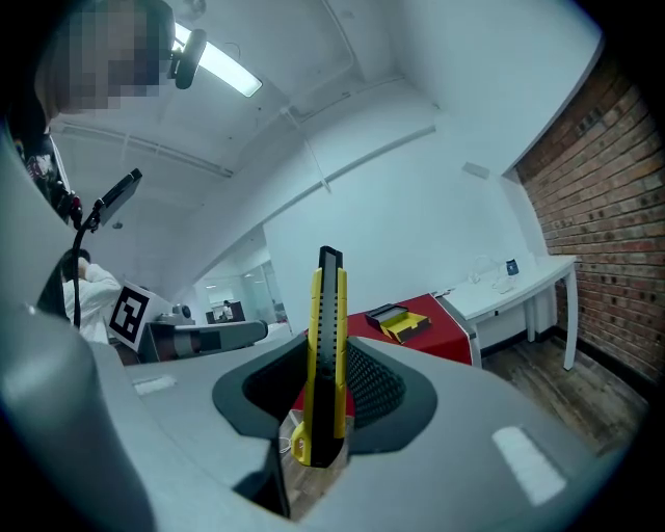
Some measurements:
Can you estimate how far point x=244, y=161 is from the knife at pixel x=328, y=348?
3.09 meters.
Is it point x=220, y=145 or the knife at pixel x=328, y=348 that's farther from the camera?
Point x=220, y=145.
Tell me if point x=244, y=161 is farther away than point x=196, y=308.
No.
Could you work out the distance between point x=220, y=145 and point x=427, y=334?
3.21 meters.
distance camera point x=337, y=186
1.57 meters.
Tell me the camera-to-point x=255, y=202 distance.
2.06 meters.
